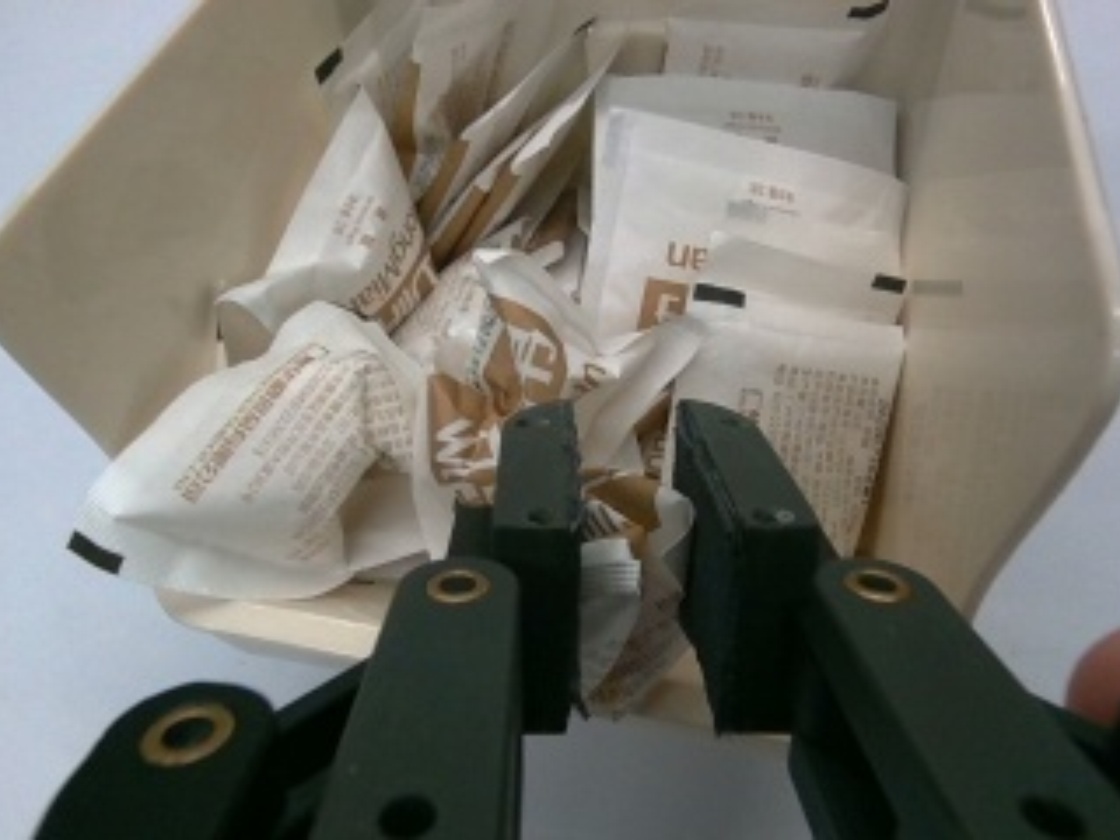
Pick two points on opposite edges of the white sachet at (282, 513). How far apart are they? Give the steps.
True size ≈ 4.3 cm
Opposite edges: (194, 385), (333, 587)
Size in the image = √((333 − 194)² + (587 − 385)²) = 245 px
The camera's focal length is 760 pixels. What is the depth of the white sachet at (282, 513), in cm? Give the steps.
Depth = focal length × true size ÷ size in the image = 760 × 4.3 ÷ 245 = 13.3 cm
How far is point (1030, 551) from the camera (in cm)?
17.3
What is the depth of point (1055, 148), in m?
0.087
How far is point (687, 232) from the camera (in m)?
0.144
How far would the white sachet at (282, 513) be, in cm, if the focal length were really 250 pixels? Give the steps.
Depth = focal length × true size ÷ size in the image = 250 × 4.3 ÷ 245 = 4.4 cm
